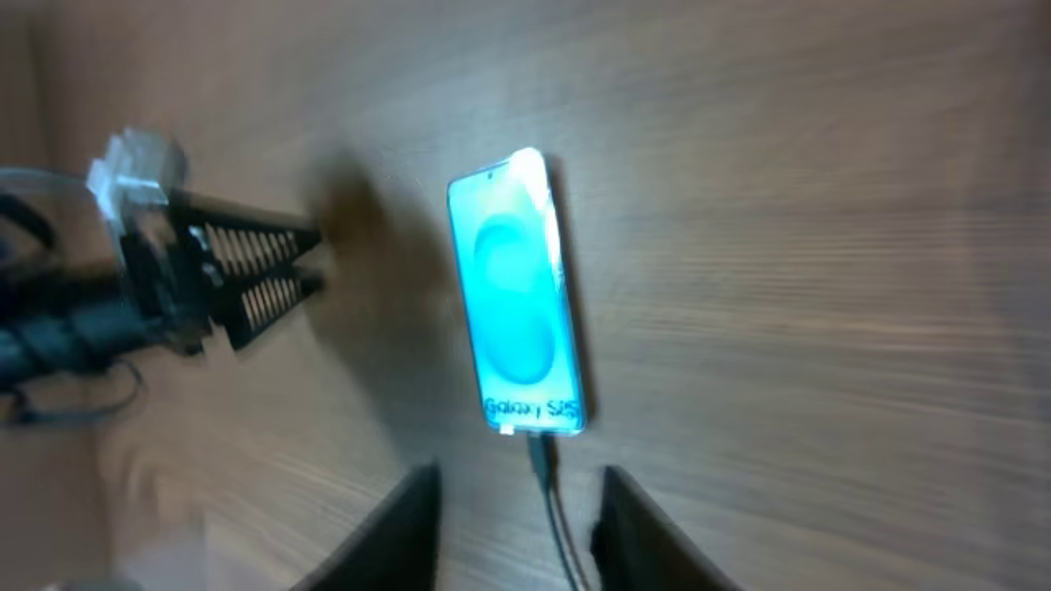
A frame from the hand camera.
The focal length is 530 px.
What's the end-to-end length of the phone located at [501, 206]? Measure in meters.
0.150
